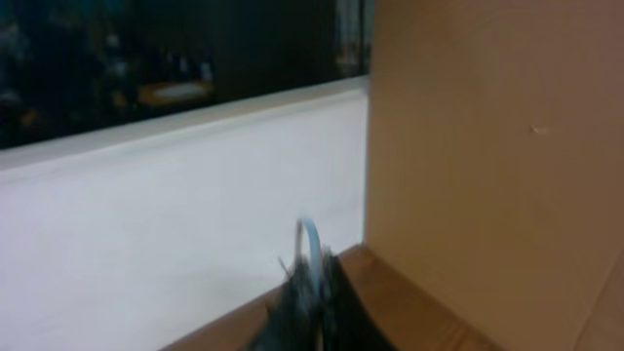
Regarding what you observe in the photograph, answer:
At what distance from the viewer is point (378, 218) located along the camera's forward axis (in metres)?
0.67

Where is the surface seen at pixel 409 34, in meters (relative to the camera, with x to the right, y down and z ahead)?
(0.150, -0.209, 0.472)

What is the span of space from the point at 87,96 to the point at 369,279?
746 millimetres

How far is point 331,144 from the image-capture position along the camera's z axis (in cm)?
59.6

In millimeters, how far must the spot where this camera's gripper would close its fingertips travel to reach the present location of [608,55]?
386

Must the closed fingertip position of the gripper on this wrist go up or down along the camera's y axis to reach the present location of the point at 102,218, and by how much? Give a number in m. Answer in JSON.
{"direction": "down", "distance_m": 0.025}

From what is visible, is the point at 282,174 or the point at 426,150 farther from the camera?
the point at 282,174

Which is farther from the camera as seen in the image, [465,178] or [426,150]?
[426,150]

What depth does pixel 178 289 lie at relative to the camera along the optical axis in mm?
519

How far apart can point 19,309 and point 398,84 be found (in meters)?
0.61

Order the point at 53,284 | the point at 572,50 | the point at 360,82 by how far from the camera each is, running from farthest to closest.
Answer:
the point at 360,82, the point at 53,284, the point at 572,50

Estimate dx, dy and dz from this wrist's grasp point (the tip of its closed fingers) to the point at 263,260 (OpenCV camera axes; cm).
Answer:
(-8.6, 13.0, 50.8)

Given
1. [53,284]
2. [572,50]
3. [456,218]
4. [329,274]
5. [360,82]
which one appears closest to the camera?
[329,274]

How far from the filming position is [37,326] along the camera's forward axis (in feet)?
1.36

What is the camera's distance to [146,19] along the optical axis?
726 mm

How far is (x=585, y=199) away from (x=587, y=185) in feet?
0.06

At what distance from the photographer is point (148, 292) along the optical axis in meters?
0.49

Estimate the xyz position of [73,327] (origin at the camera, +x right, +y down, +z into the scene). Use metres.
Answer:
(-0.331, 0.215, 0.440)

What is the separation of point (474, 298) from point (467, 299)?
0.052 feet

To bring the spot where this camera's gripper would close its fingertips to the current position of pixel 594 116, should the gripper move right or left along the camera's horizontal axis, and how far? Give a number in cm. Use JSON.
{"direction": "right", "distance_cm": 29.5}

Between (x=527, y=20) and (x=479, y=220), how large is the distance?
0.27 meters

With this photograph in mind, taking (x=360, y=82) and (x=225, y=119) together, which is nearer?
(x=225, y=119)

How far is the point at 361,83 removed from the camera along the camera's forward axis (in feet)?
1.88

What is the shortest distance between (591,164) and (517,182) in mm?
82

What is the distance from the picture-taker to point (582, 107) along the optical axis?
1.085 ft

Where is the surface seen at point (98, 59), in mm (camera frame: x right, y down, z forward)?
(-473, -257, 705)

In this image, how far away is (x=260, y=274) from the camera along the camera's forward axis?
0.61 meters
